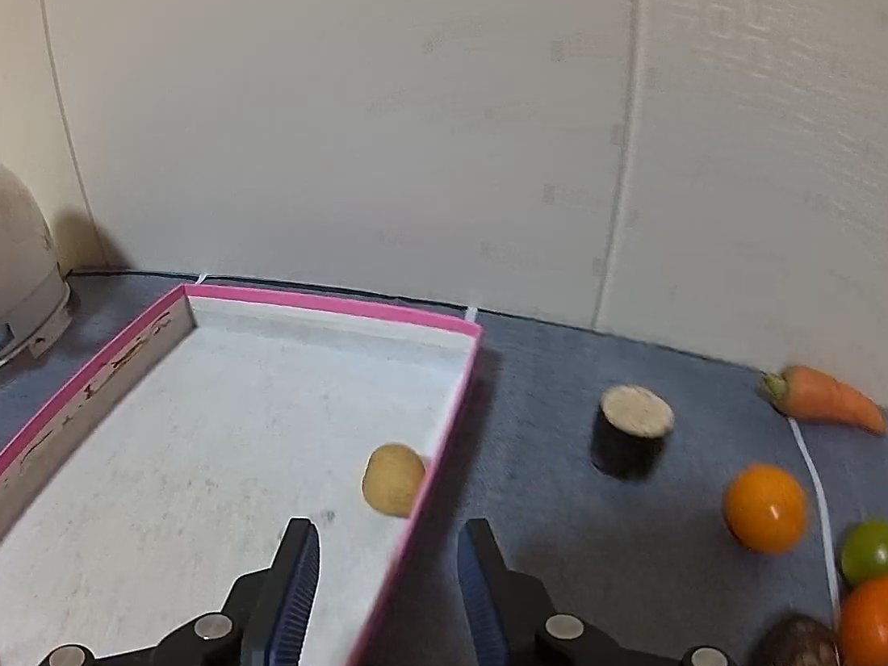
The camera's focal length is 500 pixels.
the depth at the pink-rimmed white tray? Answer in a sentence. Its depth is about 23.1 centimetres.
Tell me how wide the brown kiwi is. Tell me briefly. About 2.3 centimetres.
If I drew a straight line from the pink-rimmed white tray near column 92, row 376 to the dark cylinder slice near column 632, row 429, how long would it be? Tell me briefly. Somewhere around 26.0 centimetres.
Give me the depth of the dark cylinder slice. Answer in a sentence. I'd say 18.0 centimetres.
